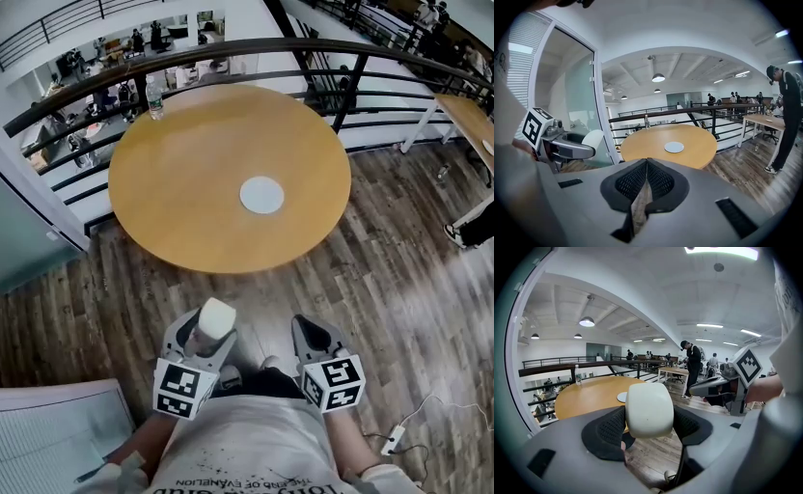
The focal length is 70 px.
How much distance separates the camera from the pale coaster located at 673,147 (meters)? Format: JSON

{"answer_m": 0.54}

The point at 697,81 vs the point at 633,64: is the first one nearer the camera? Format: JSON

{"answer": false}

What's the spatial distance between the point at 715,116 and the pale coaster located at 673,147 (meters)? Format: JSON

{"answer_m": 1.28}

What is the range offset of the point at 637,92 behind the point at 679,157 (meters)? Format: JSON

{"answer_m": 5.98}

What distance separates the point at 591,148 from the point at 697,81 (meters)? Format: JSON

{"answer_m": 8.42}

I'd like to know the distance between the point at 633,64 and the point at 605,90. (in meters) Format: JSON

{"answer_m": 2.20}

